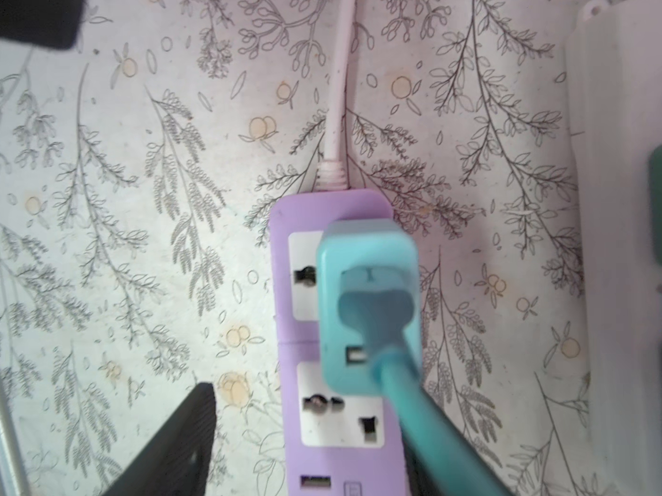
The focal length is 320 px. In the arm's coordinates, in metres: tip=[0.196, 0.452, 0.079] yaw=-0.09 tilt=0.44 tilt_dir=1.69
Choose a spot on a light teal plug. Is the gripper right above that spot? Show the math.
Light teal plug: at (367, 243)
Spot straight below the gripper: (317, 355)
Gap right in the picture ≈ 0.016 m
Gap up in the picture ≈ 0.046 m
Picture right, in the arm's axes = (cos(yaw), sin(yaw)) = (cos(-0.09), sin(-0.09)) = (0.996, -0.090)
Picture up, in the arm's axes = (-sin(yaw), cos(yaw)) = (0.090, 0.996)
Move = gap right · picture right + gap up · picture up = 0.016 · (0.996, -0.090) + 0.046 · (0.090, 0.996) = (0.020, 0.044) m
New position = tip + move = (0.196, 0.452) + (0.020, 0.044) = (0.216, 0.496) m
Length of the move = √(0.020² + 0.044²) = 0.048 m
Lined up (within 0.02 m)? 0.048 ≥ 0.02, so no
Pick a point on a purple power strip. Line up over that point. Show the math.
Purple power strip: at (367, 474)
Spot straight below the gripper: (317, 355)
Gap right in the picture ≈ 0.021 m
Gap up in the picture ≈ -0.046 m
Picture right, in the arm's axes = (cos(yaw), sin(yaw)) = (cos(-0.09), sin(-0.09)) = (0.996, -0.090)
Picture up, in the arm's axes = (-sin(yaw), cos(yaw)) = (0.090, 0.996)
Move = gap right · picture right + gap up · picture up = 0.021 · (0.996, -0.090) + (-0.046) · (0.090, 0.996) = (0.017, -0.048) m
New position = tip + move = (0.196, 0.452) + (0.017, -0.048) = (0.213, 0.404) m
Length of the move = √(0.017² + (-0.048)²) = 0.051 m
Lined up before moving (within 0.02 m)? 0.051 ≥ 0.02, so no
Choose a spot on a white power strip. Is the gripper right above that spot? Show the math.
White power strip: at (661, 44)
Spot straight below the gripper: (317, 355)
Gap right in the picture ≈ 0.117 m
Gap up in the picture ≈ 0.107 m
Picture right, in the arm's axes = (cos(yaw), sin(yaw)) = (cos(-0.09), sin(-0.09)) = (0.996, -0.090)
Picture up, in the arm's axes = (-sin(yaw), cos(yaw)) = (0.090, 0.996)
Move = gap right · picture right + gap up · picture up = 0.117 · (0.996, -0.090) + 0.107 · (0.090, 0.996) = (0.126, 0.096) m
New position = tip + move = (0.196, 0.452) + (0.126, 0.096) = (0.322, 0.548) m
Length of the move = √(0.126² + 0.096²) = 0.158 m
Lined up (within 0.02 m)? 0.158 ≥ 0.02, so no
